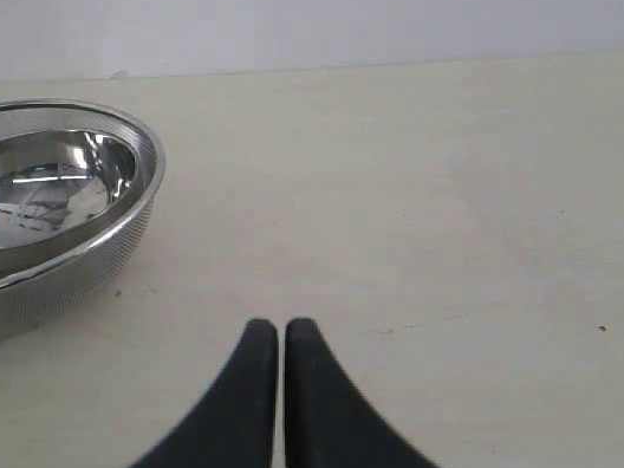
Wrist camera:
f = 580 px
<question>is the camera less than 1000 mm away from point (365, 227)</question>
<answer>Yes.</answer>
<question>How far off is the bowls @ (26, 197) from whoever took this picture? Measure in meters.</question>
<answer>~0.397 m.</answer>
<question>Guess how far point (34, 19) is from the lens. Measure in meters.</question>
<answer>~0.614 m.</answer>
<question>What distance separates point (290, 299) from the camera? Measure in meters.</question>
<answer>~0.374 m.</answer>
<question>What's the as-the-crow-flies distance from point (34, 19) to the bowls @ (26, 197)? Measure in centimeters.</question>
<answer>~31.8 cm.</answer>
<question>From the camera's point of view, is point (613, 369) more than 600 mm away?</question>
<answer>No.</answer>
